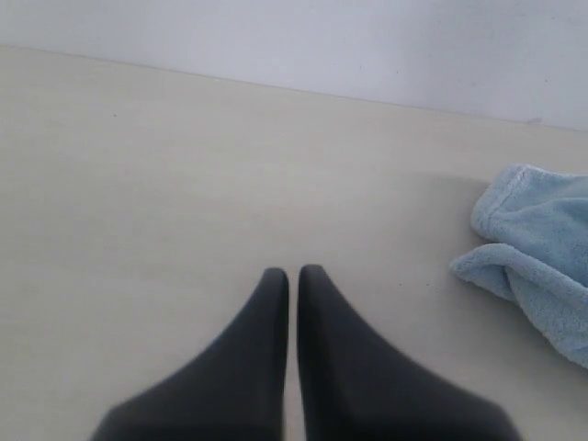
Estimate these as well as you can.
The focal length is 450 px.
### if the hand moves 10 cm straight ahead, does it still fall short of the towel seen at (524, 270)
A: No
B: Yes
B

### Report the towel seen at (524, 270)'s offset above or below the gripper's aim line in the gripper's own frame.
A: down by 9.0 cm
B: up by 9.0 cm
A

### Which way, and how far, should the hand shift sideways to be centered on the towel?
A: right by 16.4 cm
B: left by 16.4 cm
A

